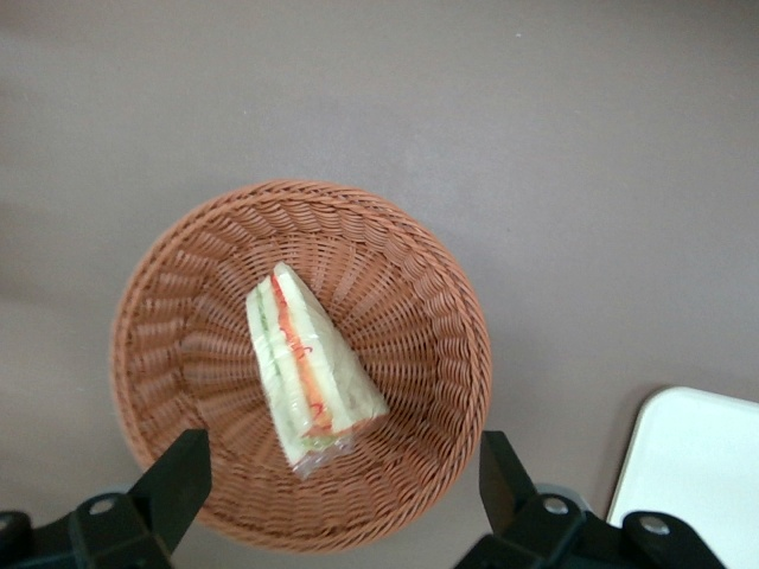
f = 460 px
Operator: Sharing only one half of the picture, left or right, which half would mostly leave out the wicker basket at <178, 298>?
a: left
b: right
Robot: b
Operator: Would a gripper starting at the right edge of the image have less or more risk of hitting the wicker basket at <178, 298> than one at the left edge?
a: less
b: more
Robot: a
